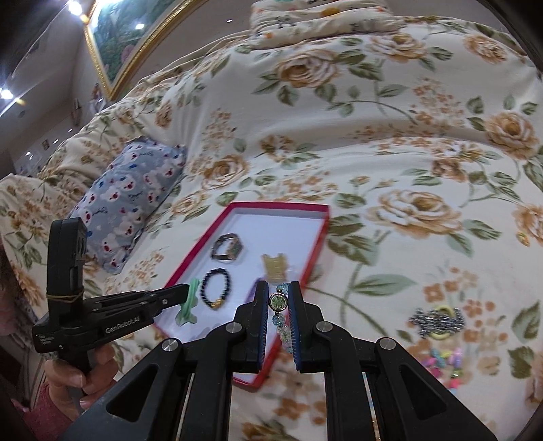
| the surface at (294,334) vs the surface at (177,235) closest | surface at (294,334) |
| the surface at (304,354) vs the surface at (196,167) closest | surface at (304,354) |
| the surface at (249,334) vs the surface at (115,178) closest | surface at (249,334) |
